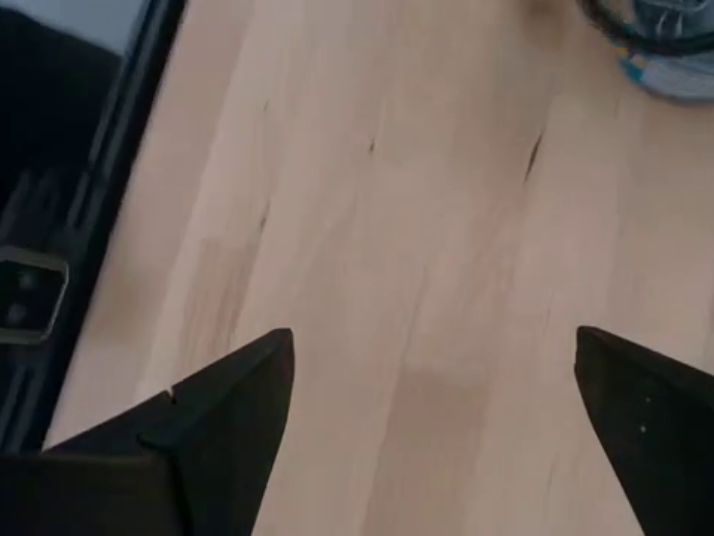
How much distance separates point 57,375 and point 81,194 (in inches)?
4.25

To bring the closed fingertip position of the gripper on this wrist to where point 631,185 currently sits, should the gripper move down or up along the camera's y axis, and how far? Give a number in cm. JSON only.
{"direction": "up", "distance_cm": 6.1}

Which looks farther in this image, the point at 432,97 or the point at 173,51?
the point at 173,51

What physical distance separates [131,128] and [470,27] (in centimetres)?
21.5

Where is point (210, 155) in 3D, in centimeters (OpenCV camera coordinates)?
(-8.7, -6.7, 29.6)

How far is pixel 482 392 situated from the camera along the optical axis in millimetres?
238

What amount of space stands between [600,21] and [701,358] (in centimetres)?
18.1

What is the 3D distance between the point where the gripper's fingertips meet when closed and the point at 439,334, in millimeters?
143

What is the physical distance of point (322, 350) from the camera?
260mm

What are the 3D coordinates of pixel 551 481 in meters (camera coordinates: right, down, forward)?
(0.094, 0.103, 0.224)

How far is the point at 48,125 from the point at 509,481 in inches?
13.46

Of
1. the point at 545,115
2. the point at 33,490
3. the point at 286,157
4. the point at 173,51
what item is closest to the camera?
the point at 33,490

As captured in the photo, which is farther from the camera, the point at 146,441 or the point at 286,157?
the point at 286,157

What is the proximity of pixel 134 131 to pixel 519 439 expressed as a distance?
0.288m

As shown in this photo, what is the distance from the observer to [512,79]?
0.860 feet

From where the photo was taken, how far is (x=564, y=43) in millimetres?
259

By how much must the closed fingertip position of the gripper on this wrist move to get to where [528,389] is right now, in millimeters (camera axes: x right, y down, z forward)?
(67, 42, 125)

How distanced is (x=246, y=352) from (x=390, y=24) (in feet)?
0.830

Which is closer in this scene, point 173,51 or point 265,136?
point 265,136

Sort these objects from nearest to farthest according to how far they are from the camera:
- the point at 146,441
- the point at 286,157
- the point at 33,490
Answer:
the point at 33,490 → the point at 146,441 → the point at 286,157

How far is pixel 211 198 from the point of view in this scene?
11.44 inches

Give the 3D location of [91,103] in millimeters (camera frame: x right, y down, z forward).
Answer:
(-166, -104, 315)

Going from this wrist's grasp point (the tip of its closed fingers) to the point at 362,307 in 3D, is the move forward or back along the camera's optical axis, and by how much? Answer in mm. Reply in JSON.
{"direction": "forward", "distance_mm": 151}

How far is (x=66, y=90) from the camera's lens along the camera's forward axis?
1.049ft

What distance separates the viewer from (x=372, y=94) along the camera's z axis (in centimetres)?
27.9

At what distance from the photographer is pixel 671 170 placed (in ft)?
0.773

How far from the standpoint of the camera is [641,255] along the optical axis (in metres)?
0.232
